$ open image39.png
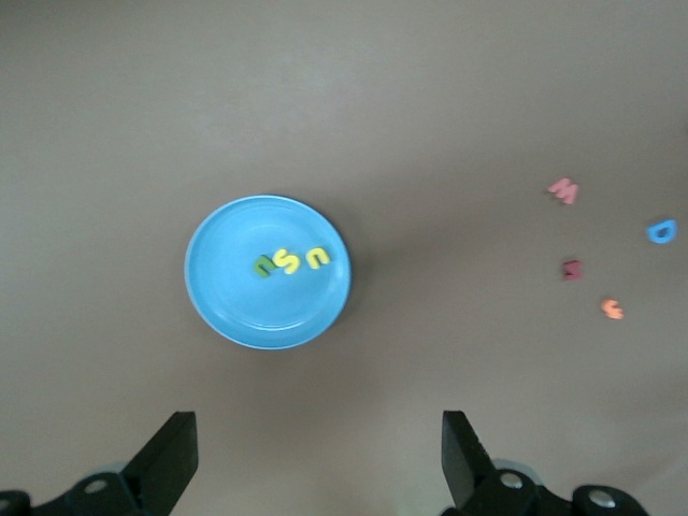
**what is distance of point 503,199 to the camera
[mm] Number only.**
523

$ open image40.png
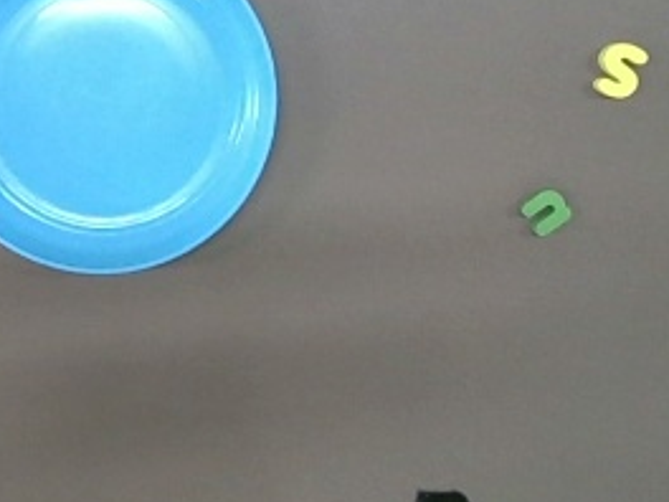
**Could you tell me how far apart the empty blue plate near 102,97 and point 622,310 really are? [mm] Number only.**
336

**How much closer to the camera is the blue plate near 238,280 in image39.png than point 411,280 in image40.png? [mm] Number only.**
82

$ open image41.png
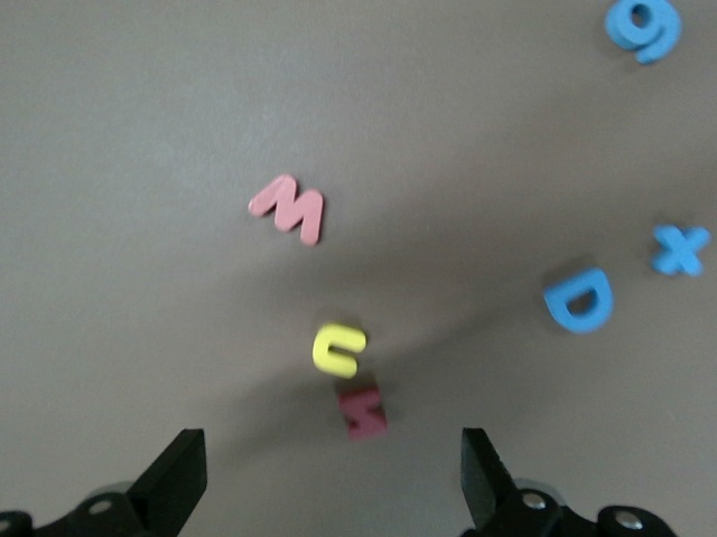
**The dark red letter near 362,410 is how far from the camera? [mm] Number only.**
222

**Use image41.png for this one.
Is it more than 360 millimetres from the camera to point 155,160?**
Nope

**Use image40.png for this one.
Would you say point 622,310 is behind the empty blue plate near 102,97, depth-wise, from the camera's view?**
Yep

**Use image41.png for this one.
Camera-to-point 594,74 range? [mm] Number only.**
208

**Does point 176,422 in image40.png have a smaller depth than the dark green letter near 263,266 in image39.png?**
Nope

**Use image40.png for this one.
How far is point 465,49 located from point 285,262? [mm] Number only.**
163

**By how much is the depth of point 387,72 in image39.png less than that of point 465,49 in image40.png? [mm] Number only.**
102

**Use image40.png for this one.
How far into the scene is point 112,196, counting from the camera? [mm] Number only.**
556

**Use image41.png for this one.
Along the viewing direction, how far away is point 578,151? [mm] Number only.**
214

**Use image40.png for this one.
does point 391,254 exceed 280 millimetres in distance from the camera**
Yep

